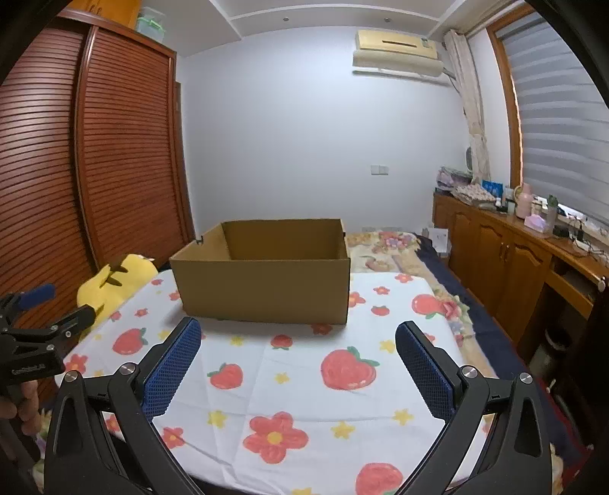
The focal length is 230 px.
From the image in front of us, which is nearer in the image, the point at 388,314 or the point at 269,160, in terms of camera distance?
the point at 388,314

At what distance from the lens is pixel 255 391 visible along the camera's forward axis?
26.1cm

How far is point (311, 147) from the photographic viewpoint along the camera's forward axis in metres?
2.03

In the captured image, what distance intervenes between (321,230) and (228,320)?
0.967 feet

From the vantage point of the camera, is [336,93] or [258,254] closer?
[258,254]

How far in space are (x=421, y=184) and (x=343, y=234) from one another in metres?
2.06

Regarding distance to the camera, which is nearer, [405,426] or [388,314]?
[405,426]

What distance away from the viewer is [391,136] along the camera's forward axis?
74.87 inches

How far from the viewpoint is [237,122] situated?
78.16 inches

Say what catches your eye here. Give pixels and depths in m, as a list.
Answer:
- floral cover (385, 251): 1.319 m

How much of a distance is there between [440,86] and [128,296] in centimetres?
290.1

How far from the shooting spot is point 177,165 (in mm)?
1233

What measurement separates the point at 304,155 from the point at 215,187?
37.99 inches

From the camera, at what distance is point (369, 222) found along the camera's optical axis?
7.409ft

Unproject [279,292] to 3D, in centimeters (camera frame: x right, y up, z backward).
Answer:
(-2.9, -6.3, -36.3)

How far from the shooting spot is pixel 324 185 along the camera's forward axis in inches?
85.19

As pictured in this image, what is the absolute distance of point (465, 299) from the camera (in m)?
0.79

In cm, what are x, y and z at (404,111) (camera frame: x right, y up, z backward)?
(101.6, 134.3, -178.0)
